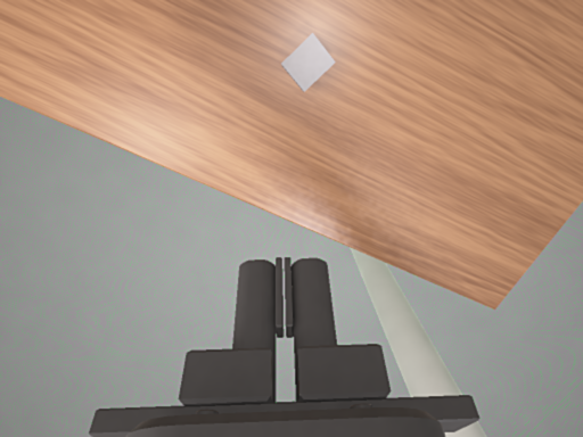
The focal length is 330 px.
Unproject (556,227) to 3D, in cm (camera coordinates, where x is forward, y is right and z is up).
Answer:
(35.8, 28.5, -0.9)

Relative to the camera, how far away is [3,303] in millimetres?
1382

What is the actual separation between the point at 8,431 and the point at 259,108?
223.1 cm

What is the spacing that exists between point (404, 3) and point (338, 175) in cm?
15.7

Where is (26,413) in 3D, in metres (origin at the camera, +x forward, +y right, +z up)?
(1.601, -1.275, -0.940)

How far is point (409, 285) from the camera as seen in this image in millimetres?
1373

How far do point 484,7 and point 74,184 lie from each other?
4.362 feet

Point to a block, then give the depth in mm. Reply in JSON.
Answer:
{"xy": [308, 63], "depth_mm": 278}

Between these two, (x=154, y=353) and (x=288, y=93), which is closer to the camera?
(x=288, y=93)

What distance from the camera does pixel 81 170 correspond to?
1.190m

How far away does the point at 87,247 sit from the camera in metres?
1.297

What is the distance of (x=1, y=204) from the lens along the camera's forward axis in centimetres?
123.2

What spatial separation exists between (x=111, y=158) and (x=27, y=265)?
59.0 cm

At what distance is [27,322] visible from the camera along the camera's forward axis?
141.7cm

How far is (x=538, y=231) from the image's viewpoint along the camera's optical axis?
1.181 feet

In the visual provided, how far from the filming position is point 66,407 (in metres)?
1.591

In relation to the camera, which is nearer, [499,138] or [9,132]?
[499,138]
